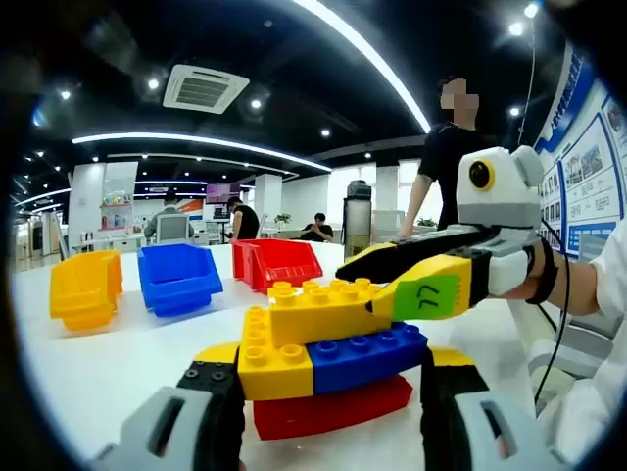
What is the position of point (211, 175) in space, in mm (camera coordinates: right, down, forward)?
(-3589, -2357, 5380)

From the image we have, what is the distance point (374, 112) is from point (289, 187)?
12.434ft

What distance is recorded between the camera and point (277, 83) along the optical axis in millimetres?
2026

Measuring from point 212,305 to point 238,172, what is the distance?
6.30 meters

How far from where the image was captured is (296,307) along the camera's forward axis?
0.09 meters

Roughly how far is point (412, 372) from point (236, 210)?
7.908 ft

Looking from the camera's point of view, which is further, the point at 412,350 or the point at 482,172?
the point at 482,172

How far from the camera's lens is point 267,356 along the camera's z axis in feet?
0.26

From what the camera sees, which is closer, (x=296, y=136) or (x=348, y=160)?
(x=296, y=136)

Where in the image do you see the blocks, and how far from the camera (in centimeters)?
(328, 358), 8.1 centimeters

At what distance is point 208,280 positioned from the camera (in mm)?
246

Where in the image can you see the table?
(89, 393)

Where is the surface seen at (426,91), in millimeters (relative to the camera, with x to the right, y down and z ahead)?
(1371, -2193, 1966)

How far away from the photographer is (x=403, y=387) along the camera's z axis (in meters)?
0.10

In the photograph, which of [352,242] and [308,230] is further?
[308,230]

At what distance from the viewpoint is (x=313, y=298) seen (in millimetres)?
95

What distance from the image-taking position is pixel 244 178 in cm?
572.0

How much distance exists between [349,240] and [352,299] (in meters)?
0.46

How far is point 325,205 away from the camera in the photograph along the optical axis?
5.60 meters

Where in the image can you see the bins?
[181, 276]
